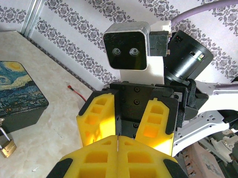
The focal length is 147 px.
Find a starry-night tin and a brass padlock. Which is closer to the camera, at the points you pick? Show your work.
Starry-night tin: pixel (18, 96), depth: about 35.1 cm
Brass padlock: pixel (7, 147), depth: about 31.8 cm
Depths: 31.8 < 35.1
Closer: brass padlock
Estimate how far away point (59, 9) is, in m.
0.690
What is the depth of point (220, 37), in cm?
60.2
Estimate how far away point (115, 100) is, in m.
0.155
